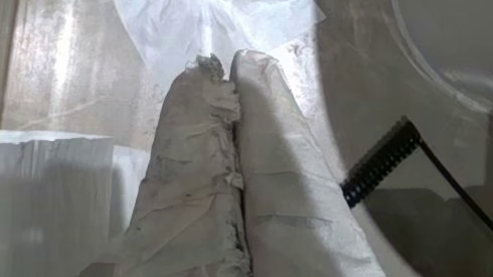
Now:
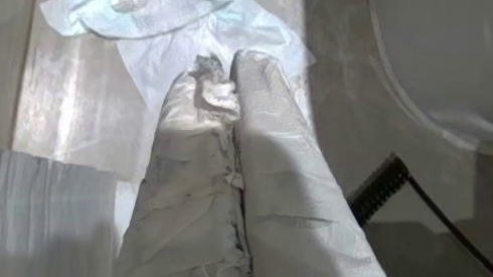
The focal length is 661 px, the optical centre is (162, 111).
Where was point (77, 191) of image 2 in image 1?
[68, 167]
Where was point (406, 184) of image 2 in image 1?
[418, 149]
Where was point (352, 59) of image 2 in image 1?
[364, 16]
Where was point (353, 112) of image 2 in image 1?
[363, 72]
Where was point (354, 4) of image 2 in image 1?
out of view
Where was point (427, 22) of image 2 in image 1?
out of view
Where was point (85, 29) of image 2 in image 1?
out of view
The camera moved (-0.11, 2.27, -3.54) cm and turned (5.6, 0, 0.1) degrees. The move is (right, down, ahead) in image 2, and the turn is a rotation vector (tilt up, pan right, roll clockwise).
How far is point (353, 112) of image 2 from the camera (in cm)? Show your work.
Same point in image 1: (363, 72)
Lens distortion: small
With the camera's turn undone = (363, 72) rotated by (-5.6, 0, -0.1) degrees = (363, 136)
Disparity in y = 136 - 112 = 24 px
Pixels from centre = 136 - 111 = 25 px
Depth = (focal length · move down - pixels from centre · move ahead) / disparity = (661 · 2.27 - 25 · (-3.54)) / 24 = (1500.47 - (-88.5)) / 24 = 1588.97 / 24 = 66.2 cm
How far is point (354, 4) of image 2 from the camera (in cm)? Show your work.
Same point in image 1: out of view, so can't triangulate
Estimated depth ≈ 67.7 cm
